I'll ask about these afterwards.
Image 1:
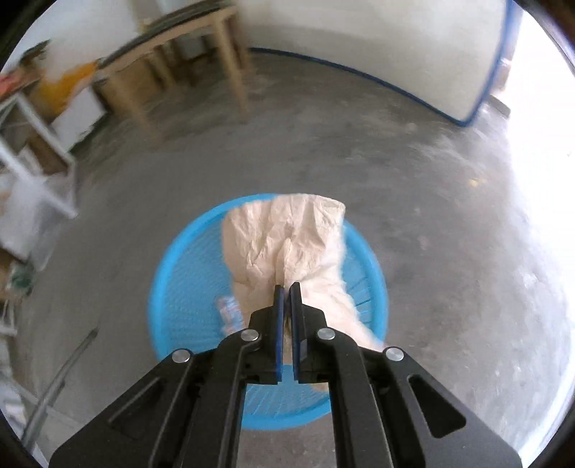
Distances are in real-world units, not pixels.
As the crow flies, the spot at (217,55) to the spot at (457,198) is 147.4cm.
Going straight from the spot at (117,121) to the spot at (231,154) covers 102.0cm.
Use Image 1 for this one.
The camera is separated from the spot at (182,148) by 64.2cm.
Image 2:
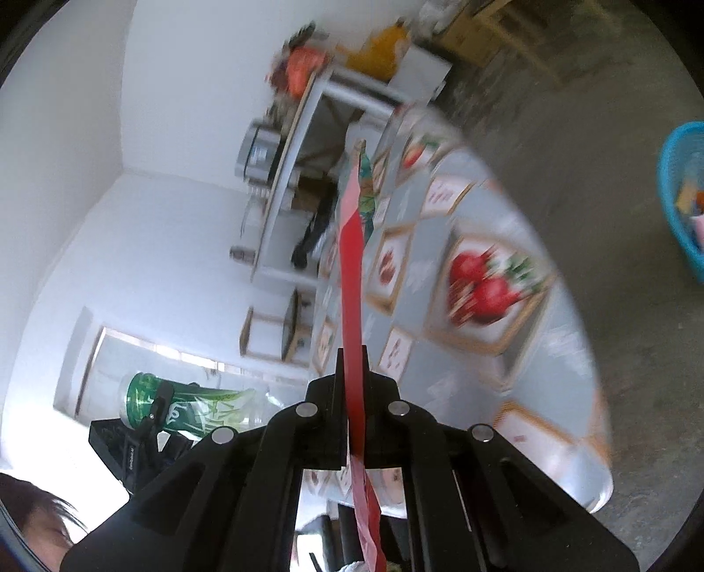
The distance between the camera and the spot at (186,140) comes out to 196.6cm.
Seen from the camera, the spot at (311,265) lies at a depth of 176.8cm.
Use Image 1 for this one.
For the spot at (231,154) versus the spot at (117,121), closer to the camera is the spot at (231,154).
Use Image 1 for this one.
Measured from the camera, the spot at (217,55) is 99.3cm away.
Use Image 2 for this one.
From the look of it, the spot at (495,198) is 26.3cm from the camera.
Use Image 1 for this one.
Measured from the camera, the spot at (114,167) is 69.4cm away.
